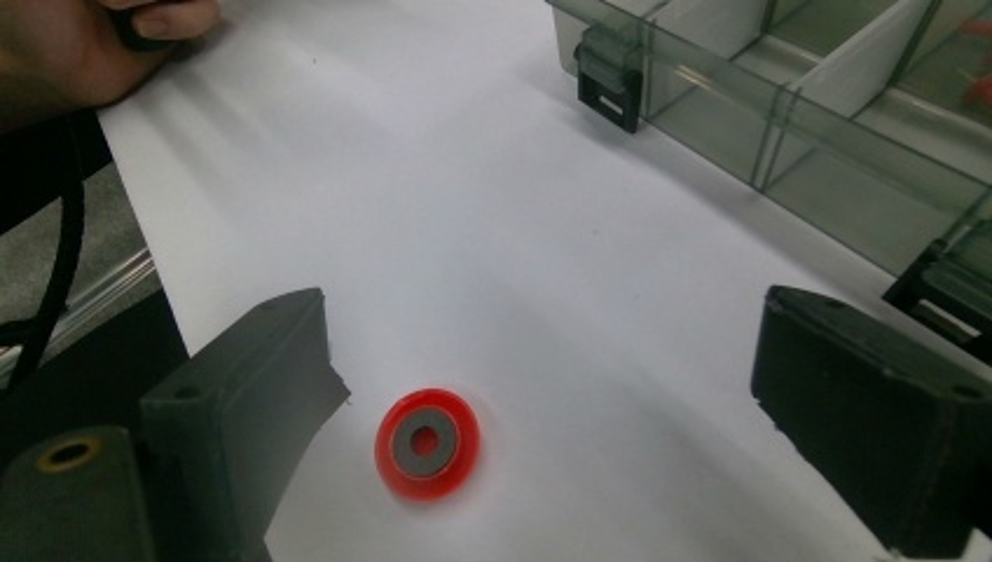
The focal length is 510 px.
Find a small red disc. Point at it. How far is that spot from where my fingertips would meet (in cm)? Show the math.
Where the fingertips would meet: at (535, 310), depth ~ 11.2 cm
Small red disc: at (408, 448), depth ~ 13.6 cm
Forward = object depth - fingertip depth = 13.6 - 11.2 = 2.4 cm
Right of the fingertips ~ -3.2 cm
Down from the fingertips ~ 3.8 cm
Straight-line distance = sqrt(forward**2 + right**2 + down**2) = sqrt(2.4**2 + (-3.2)**2 + 3.8**2) = 5.5 cm
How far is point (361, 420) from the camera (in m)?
0.152
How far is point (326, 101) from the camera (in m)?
0.235
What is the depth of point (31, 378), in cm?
28.6
